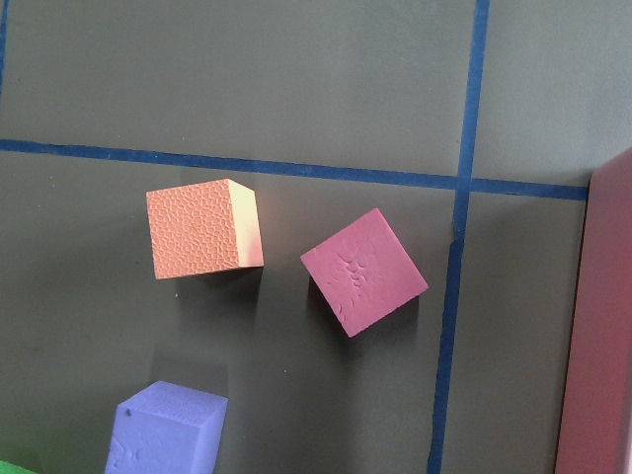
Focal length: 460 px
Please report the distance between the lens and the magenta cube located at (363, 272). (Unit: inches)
11.5 inches.
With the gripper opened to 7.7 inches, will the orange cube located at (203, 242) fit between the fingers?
Yes.
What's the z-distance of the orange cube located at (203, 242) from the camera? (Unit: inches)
11.9 inches.
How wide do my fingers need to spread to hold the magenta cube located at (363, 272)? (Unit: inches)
2.3 inches.
